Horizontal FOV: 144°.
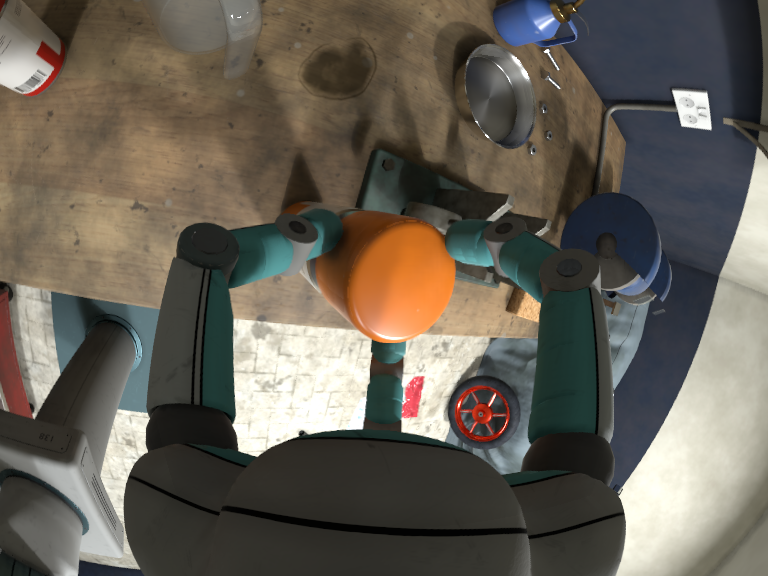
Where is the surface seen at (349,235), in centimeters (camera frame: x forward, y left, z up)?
(14.4, 1.6, 2.5)

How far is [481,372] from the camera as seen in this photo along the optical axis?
2041mm

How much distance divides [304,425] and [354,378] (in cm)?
37.2

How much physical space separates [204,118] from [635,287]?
71.4 centimetres

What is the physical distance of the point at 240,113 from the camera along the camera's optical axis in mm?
235

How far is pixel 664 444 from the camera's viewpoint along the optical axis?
4.539ft

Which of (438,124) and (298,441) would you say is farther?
(438,124)

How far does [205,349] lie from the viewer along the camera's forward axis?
0.07 meters

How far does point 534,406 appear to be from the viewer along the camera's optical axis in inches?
2.68

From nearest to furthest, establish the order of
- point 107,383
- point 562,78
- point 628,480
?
point 562,78 < point 107,383 < point 628,480

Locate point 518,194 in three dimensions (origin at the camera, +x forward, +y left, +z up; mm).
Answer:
(447, -217, 151)

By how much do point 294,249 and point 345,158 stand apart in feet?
0.72

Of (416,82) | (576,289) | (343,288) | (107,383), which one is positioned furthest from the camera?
(107,383)

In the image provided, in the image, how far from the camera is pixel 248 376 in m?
1.23

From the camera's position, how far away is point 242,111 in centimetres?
23.5

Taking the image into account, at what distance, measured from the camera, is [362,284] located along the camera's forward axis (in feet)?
0.44

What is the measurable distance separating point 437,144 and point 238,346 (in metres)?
1.15

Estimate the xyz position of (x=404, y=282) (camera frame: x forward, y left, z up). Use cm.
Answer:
(14.4, -1.0, 0.3)

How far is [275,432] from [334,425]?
13.03 inches

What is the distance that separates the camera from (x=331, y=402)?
1.49 metres

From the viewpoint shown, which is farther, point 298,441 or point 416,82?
point 416,82

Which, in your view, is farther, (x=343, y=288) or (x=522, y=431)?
(x=522, y=431)

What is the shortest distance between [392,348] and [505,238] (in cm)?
9.4
